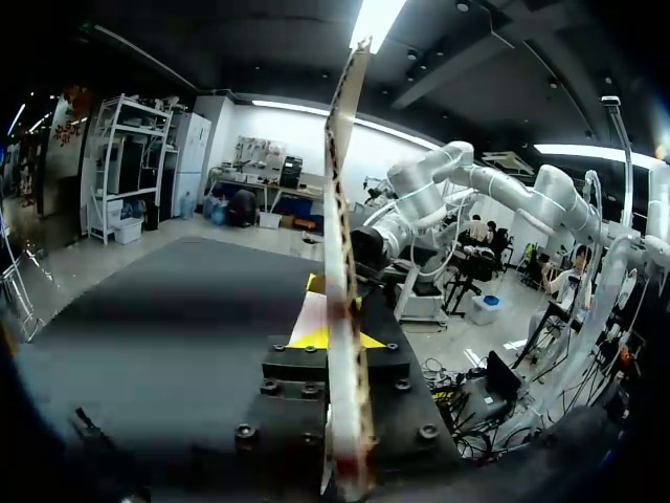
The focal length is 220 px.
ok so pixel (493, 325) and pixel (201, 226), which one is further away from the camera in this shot Between pixel (493, 325) and pixel (201, 226), the one lying at greater depth is pixel (201, 226).
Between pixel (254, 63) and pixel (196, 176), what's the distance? Between pixel (254, 63) and pixel (196, 176), the distance is 2.59m.
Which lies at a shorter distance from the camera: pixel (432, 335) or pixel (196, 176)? The nearer to the camera, of pixel (432, 335) and pixel (196, 176), is pixel (432, 335).
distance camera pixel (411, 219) The distance from the camera to pixel (411, 219) is 0.54m.
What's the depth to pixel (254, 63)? Along the camera's viewing axis, pixel (254, 63) is 3.06m out.
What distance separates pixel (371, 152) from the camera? Pixel (371, 152) appears at a camera distance of 4.65m.
